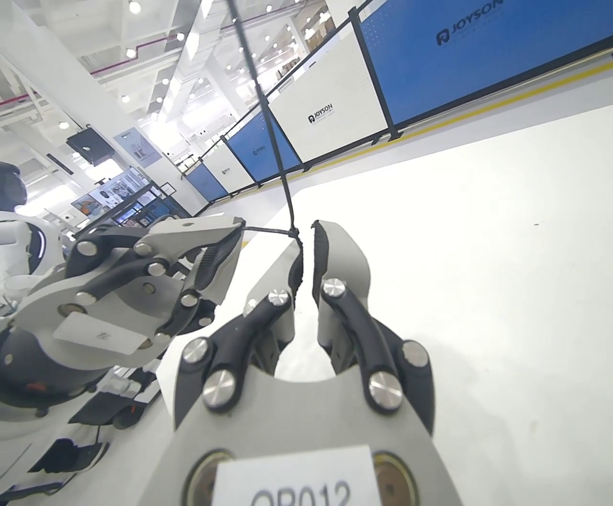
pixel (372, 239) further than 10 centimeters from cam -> Yes
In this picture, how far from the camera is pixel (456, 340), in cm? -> ~18 centimeters
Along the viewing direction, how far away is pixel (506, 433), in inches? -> ~5 inches
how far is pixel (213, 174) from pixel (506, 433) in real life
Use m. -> ~4.81 meters
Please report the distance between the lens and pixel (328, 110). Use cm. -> ~240 centimeters
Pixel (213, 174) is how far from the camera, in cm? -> ~425 centimeters
